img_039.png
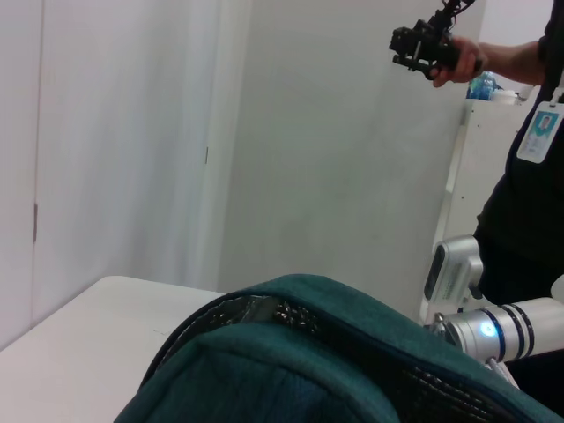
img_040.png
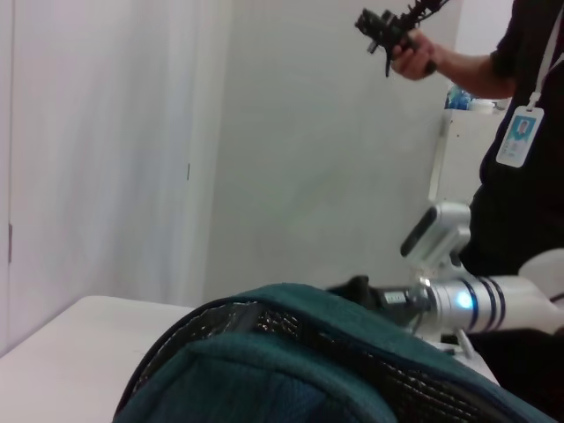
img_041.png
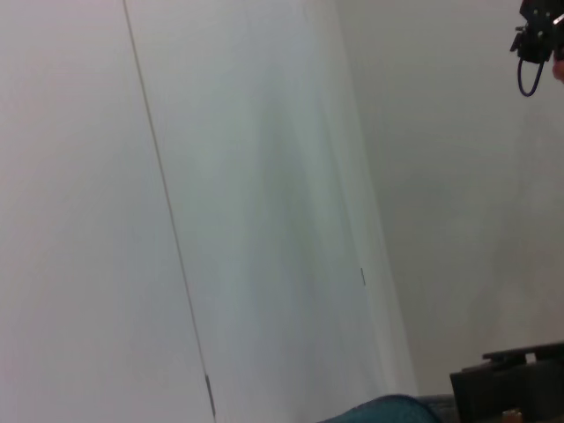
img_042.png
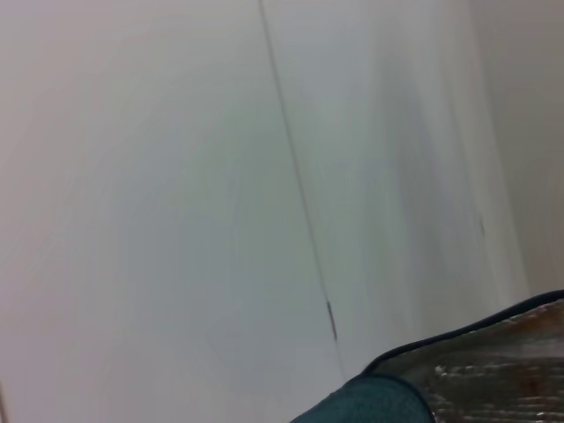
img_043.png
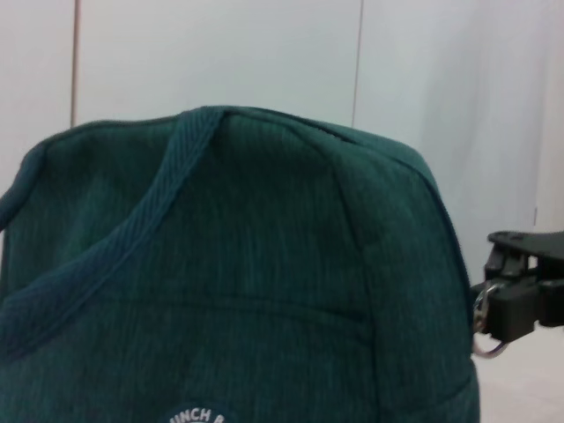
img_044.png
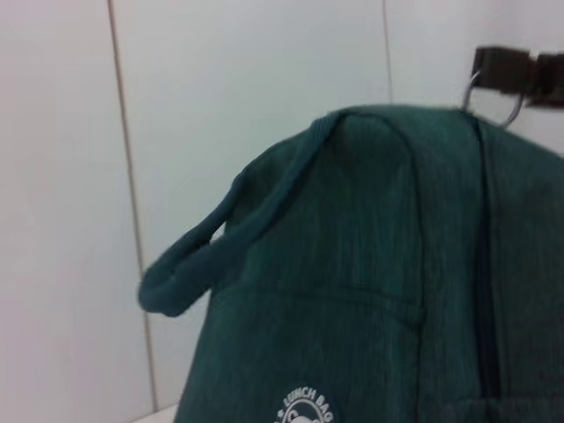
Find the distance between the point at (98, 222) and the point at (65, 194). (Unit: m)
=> 0.03 meters
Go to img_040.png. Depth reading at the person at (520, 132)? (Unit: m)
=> 0.81 meters
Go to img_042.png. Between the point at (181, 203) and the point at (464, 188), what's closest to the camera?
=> the point at (181, 203)
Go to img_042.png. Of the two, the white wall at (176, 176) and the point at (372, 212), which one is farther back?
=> the point at (372, 212)
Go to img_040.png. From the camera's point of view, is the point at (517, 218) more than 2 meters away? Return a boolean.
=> false
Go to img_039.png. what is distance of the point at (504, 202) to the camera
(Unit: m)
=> 0.89 meters
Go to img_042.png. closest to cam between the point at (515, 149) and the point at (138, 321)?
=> the point at (138, 321)
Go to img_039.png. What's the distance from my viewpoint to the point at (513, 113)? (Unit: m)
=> 1.60 meters
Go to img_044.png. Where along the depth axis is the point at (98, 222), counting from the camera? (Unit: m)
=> 0.44 meters
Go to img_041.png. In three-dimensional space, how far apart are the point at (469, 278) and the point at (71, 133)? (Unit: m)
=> 1.31 meters
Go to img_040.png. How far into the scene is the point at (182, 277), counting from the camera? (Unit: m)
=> 1.41 meters
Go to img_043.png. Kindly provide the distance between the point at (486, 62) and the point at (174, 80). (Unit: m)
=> 0.67 meters
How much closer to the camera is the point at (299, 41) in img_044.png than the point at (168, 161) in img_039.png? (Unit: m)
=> 0.42 meters
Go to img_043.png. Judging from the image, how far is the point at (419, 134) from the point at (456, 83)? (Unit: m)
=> 0.13 meters
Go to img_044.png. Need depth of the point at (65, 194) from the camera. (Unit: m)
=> 0.42 meters
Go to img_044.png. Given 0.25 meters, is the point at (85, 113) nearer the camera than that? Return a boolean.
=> false
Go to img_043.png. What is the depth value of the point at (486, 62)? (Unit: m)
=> 0.95 meters
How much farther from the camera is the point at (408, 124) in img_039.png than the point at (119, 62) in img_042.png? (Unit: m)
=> 1.20 meters
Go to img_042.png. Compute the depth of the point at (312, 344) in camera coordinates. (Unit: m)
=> 0.58 meters
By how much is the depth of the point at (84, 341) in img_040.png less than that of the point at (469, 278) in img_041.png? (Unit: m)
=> 0.85 meters
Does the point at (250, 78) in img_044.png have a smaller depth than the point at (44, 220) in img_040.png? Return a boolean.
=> true
